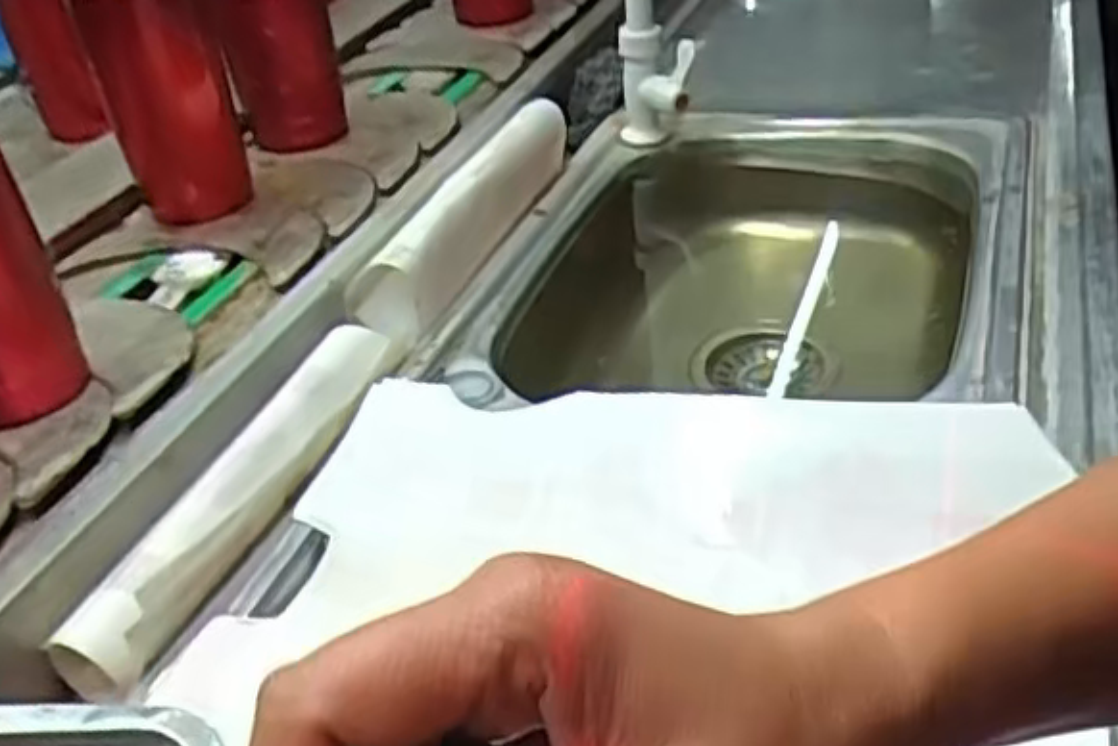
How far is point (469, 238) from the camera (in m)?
0.79
